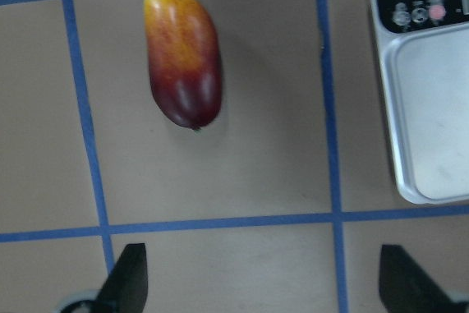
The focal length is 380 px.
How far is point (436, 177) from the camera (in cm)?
34.3
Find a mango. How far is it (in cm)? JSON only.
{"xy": [184, 57], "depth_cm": 30.8}
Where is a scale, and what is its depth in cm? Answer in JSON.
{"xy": [443, 122], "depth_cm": 33.2}
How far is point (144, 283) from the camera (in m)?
0.144
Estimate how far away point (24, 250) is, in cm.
39.5
